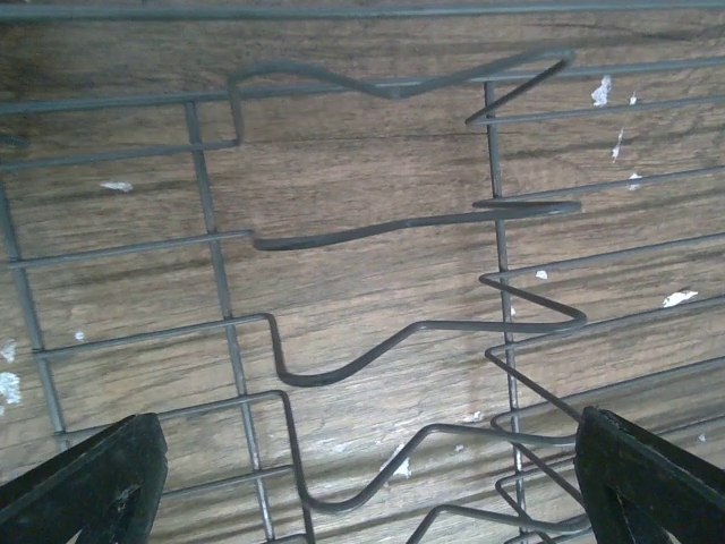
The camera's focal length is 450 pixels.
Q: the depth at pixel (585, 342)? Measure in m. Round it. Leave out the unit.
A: 0.22
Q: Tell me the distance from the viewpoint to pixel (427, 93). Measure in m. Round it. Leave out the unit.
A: 0.18
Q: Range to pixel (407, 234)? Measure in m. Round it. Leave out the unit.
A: 0.19
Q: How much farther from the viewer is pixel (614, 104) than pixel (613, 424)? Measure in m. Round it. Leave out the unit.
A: 0.12
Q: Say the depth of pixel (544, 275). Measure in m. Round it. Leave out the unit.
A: 0.21
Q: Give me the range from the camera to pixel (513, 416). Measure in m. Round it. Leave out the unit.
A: 0.22
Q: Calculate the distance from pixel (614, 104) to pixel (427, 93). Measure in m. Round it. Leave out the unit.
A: 0.09
